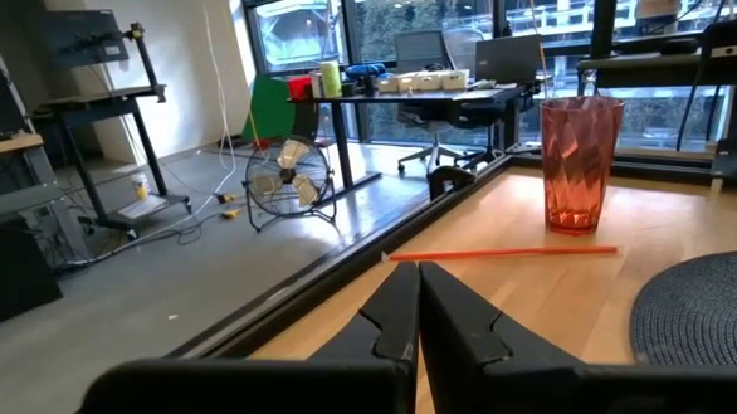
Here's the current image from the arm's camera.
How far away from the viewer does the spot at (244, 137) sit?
It's about 4.90 metres away.

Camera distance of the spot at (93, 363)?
I'd say 1.67 metres.

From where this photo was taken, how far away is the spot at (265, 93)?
Roughly 3.77 metres.

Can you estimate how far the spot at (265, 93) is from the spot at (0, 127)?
~1.92 metres

